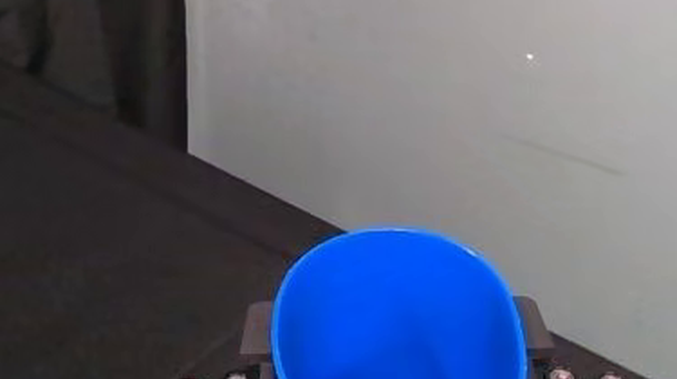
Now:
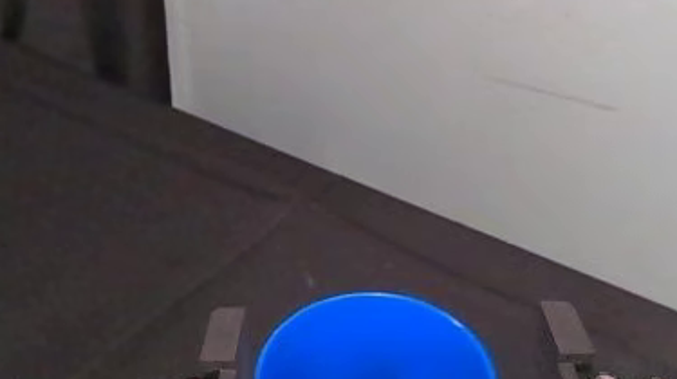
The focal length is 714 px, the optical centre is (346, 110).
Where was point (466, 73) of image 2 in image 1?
[480, 128]
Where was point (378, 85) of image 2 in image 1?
[392, 134]
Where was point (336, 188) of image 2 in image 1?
hidden
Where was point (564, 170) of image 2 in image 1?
[572, 229]
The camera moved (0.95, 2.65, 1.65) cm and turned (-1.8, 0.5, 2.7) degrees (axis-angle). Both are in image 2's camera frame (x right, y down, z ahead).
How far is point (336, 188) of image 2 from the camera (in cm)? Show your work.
Same point in image 1: hidden, so can't triangulate
Depth by eye ~ 44.8 cm
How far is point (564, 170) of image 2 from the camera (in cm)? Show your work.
Same point in image 1: (572, 229)
Lens distortion: small
With the camera's turn undone = (572, 229) rotated by (1.8, -0.5, -2.7) degrees = (569, 195)
Disparity in y = 195 - 170 = 25 px
Pixels from centre = 195 - 110 = 85 px
Depth = (focal length * move down - pixels from centre * move ahead) / disparity = (714 * 2.65 - 85 * 1.65) / 25 = (1892.1 - 140.25) / 25 = 1751.85 / 25 = 70.1 cm
